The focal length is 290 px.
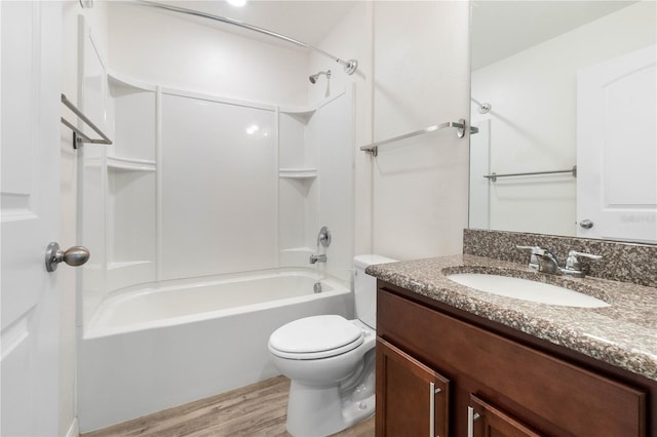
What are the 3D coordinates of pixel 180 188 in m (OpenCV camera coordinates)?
(-1.18, -0.24, 2.31)

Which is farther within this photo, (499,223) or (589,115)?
(499,223)

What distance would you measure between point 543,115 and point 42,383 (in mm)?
1599

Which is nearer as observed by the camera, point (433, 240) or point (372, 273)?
point (372, 273)

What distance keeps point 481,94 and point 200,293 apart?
227 centimetres

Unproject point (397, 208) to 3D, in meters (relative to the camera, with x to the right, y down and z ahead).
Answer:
(0.43, -0.06, 1.79)

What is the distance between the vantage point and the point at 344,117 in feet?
7.14

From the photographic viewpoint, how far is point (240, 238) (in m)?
2.55

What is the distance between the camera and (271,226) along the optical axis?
2.68 metres

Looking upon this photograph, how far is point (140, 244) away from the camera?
2178 mm

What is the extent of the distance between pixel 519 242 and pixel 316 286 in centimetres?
156

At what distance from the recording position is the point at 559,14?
3.37 feet

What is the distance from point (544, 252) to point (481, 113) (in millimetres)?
666

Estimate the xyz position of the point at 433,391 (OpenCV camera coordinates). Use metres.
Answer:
(0.27, 0.44, 0.74)

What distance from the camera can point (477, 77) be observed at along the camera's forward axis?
128cm

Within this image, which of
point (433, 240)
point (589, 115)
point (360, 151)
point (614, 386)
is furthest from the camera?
point (360, 151)

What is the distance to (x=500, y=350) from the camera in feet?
1.96

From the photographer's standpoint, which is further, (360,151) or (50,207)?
(360,151)

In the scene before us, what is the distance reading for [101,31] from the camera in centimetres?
180

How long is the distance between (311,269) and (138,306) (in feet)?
4.48

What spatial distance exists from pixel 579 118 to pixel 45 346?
157 cm

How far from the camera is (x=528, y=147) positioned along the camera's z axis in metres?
1.11

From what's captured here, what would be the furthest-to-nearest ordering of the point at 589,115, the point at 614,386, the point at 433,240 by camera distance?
the point at 433,240 > the point at 589,115 > the point at 614,386
